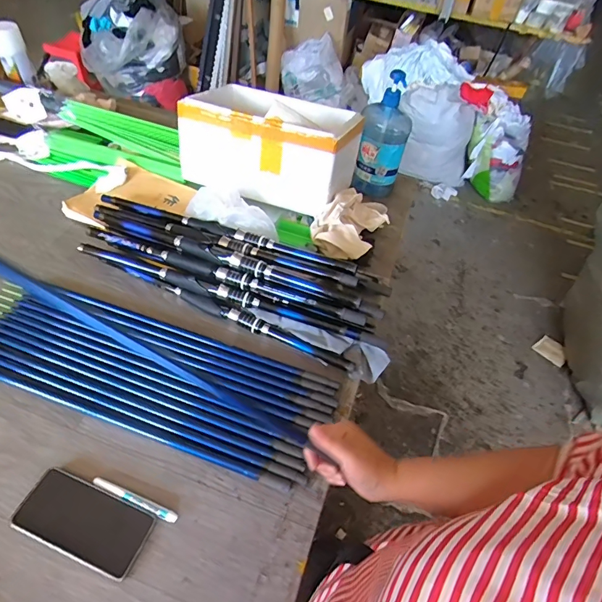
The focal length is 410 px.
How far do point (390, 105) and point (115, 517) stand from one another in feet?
2.912

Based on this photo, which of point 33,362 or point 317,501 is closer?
point 317,501

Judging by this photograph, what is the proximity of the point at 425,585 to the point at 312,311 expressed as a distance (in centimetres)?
47.5

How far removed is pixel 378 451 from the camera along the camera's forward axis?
0.451 metres

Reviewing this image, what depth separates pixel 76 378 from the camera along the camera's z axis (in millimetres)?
616

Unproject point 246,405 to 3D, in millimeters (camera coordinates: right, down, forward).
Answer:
(-83, 158, 618)

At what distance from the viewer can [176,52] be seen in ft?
8.079

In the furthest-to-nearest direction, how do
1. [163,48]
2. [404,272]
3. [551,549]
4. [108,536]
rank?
[163,48] > [404,272] > [108,536] > [551,549]

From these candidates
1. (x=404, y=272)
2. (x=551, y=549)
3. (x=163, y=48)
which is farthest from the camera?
(x=163, y=48)

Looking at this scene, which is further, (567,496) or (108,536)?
(108,536)

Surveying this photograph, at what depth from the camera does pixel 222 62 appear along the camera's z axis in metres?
2.534

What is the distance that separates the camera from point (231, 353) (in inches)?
26.44

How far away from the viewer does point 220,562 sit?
0.497 m

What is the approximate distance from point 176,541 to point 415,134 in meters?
2.339

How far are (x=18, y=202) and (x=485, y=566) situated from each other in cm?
102.1

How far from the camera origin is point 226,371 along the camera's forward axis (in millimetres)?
651

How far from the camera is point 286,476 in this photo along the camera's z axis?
1.825 ft

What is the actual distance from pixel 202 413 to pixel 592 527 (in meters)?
0.490

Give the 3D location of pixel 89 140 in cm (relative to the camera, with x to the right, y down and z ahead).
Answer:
(-50.3, -38.0, 97.2)

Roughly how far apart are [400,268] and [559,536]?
6.111 feet

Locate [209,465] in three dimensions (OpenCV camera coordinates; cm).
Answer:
(-12.7, 22.7, 56.2)

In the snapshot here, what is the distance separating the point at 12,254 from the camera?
76.4 cm

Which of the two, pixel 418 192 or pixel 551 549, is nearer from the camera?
pixel 551 549
